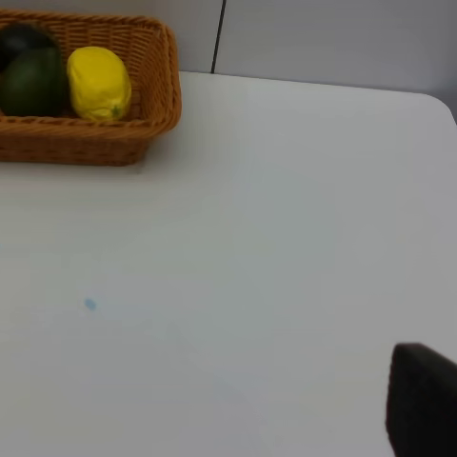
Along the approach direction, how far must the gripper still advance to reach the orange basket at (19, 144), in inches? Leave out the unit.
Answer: 16.4
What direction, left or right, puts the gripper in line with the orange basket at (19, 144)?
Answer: left
